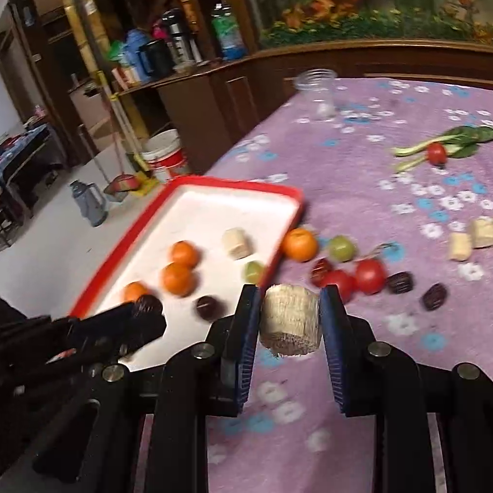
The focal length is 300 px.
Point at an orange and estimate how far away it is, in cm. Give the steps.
Location: (300, 245)
Edges: (285, 237), (316, 253)
Apparent size = √((316 − 285)² + (253 − 237)²) = 35 px
True size ≈ 3.7 cm
Distance from the camera = focal length × true size / apparent size = 300 × 3.7 / 35 = 31.7 cm
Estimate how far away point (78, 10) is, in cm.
134.4
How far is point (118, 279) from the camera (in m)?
0.339
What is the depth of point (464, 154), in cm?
38.7
